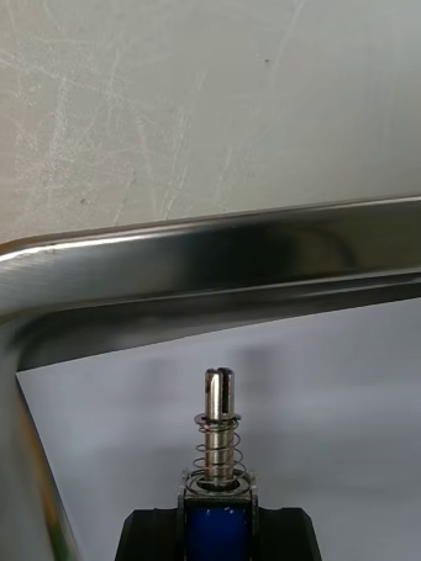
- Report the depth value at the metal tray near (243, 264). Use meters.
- 0.081 meters
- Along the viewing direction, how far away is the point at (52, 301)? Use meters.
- 0.082 meters
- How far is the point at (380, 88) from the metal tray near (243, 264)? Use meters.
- 0.054 meters
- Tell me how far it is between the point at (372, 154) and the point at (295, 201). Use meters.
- 0.019 meters
